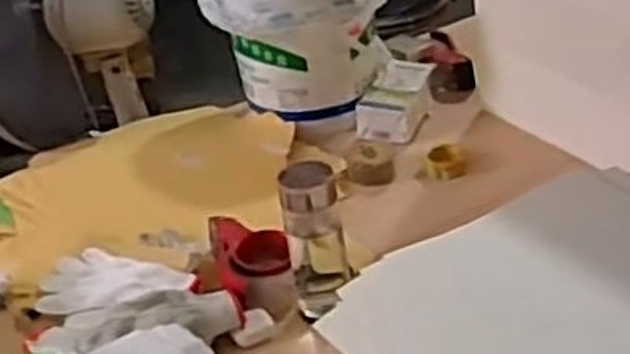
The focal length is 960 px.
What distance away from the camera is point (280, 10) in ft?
4.488

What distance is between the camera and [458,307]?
36.20 inches

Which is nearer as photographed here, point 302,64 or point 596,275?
point 596,275

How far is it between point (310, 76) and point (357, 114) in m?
0.092

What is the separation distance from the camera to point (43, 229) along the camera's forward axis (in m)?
1.298

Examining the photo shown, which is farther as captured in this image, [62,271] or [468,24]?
[468,24]

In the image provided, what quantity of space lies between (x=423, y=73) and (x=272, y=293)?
1.712ft

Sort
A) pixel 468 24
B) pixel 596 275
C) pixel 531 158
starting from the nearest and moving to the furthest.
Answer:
pixel 596 275, pixel 531 158, pixel 468 24

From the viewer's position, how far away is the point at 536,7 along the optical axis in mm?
1323

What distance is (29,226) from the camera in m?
1.315

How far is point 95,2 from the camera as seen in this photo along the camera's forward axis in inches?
58.00

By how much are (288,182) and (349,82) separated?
16.41 inches

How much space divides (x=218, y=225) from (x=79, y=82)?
462 mm

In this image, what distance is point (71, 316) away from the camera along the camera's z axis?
1.129 metres

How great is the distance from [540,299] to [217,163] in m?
0.600

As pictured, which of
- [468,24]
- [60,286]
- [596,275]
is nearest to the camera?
[596,275]

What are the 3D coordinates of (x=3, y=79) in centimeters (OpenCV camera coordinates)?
(-47.5, -14.9, 153.2)

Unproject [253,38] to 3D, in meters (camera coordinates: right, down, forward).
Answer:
(-0.087, -0.197, 1.387)

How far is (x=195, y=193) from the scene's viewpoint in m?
1.326

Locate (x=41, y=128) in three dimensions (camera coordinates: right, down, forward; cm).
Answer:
(-42.7, -7.6, 156.3)

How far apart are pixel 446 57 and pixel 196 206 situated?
49.1cm

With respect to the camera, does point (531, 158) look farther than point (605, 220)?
Yes

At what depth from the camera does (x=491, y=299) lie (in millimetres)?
915
